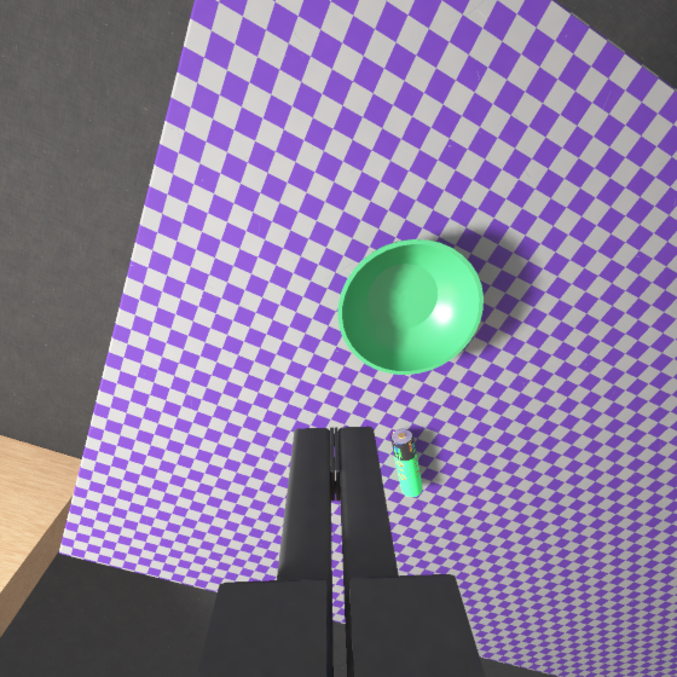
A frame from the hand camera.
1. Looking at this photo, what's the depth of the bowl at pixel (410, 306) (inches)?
11.8
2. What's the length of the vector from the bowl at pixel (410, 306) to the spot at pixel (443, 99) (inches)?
5.5
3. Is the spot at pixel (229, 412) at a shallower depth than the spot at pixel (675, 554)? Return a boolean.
True
